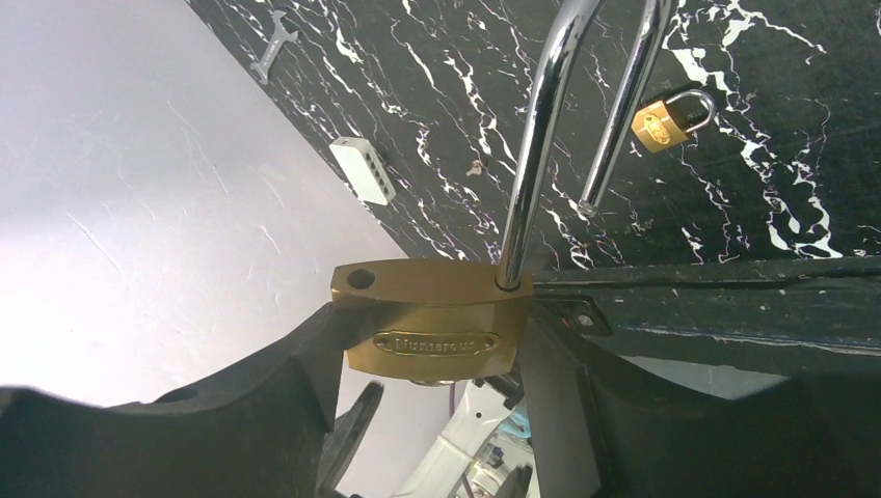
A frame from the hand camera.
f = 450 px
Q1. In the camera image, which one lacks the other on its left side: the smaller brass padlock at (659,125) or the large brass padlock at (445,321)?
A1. The large brass padlock

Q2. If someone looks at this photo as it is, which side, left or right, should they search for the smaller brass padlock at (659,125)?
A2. Right

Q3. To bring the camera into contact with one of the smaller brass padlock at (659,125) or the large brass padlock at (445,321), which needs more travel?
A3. The smaller brass padlock

